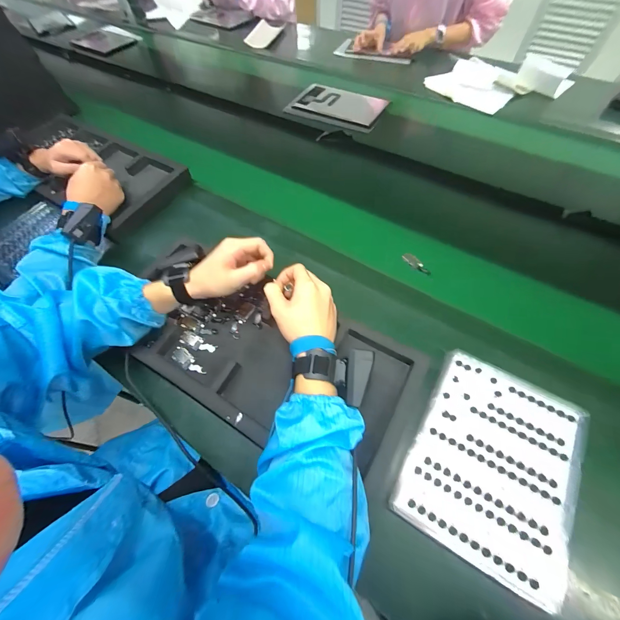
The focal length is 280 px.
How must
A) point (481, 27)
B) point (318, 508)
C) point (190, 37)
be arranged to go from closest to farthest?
point (318, 508) < point (481, 27) < point (190, 37)

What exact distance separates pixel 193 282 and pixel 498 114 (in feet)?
3.033

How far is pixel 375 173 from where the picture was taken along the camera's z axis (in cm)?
72.7

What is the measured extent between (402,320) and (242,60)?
3.785 ft

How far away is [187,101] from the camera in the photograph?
2.953 ft

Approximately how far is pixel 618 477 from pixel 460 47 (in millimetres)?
1345

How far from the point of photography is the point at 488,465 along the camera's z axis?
0.328 metres

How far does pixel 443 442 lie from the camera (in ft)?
1.123

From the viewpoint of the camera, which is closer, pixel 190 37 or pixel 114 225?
pixel 114 225

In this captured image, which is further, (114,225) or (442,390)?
(114,225)

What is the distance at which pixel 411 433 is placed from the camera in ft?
1.148

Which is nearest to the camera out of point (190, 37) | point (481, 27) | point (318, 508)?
point (318, 508)

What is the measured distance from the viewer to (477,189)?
0.626 m

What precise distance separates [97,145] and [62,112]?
0.189m

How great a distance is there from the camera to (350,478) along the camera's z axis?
30.1cm

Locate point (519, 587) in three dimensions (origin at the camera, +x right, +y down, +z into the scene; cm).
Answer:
(21.1, 27.9, 28.0)

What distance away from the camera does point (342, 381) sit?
0.346 metres

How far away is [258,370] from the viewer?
0.408 meters

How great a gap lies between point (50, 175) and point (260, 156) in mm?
494

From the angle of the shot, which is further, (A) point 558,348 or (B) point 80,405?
(B) point 80,405

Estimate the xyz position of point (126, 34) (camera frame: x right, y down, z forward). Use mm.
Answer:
(-751, -1127, 1139)

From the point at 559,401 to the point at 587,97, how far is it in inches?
38.81

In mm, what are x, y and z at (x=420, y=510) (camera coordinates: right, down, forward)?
(125, 226, 314)
